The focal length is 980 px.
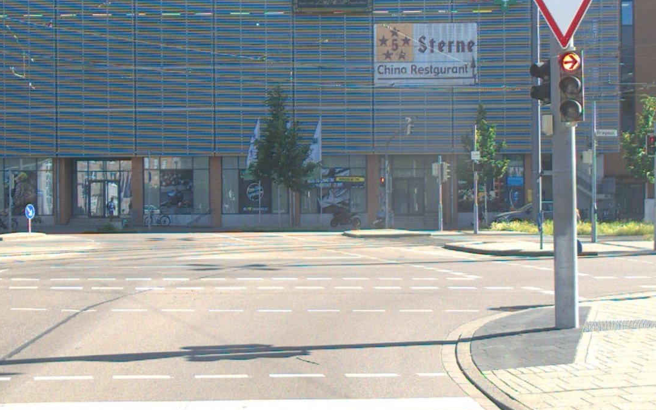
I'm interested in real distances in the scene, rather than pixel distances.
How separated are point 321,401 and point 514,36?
6234 cm

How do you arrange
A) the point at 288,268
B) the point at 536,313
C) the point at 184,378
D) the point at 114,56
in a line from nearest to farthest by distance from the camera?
1. the point at 184,378
2. the point at 536,313
3. the point at 288,268
4. the point at 114,56

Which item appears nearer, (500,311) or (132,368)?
(132,368)

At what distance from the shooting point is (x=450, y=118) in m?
66.8

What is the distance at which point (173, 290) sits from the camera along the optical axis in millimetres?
16378

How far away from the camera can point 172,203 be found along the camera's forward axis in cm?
6648

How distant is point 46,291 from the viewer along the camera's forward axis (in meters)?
15.7

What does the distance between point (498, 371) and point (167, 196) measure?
58714mm

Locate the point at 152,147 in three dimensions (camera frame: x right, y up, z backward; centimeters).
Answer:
(-1191, 373, -6584)

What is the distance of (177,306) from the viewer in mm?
14208

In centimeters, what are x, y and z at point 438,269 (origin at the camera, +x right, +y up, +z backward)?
(239, -133, -2141)

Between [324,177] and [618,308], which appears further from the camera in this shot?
[324,177]

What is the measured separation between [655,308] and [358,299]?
4344 mm

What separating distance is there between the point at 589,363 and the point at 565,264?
549 inches

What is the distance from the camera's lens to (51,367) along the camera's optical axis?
348 inches

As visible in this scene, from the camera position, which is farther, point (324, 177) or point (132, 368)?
point (324, 177)

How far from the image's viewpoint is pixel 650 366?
29.6 ft

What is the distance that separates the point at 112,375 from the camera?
8.62m

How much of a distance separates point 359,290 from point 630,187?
60514mm

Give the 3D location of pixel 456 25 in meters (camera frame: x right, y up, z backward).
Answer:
(8.66, 11.52, -66.68)

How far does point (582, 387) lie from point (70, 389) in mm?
4194

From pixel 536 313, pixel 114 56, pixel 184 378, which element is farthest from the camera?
pixel 114 56

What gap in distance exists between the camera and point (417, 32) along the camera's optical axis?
2621 inches
